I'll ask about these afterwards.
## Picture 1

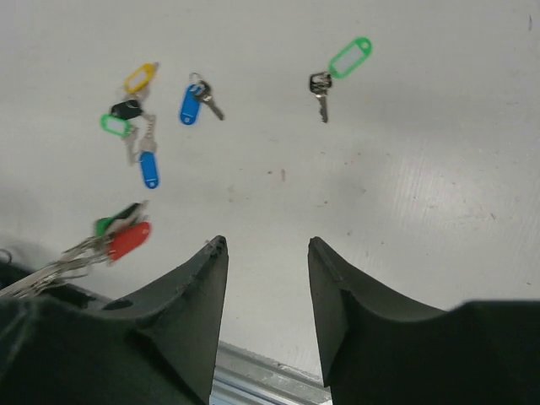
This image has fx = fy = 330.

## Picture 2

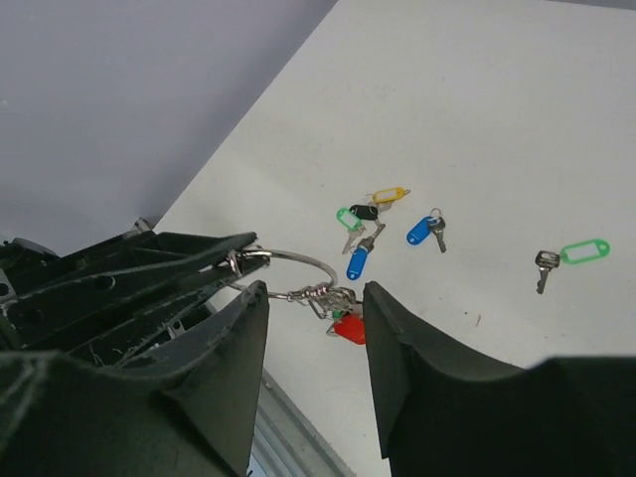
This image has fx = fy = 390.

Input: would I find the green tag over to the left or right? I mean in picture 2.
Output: right
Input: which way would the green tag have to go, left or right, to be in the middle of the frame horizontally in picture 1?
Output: left
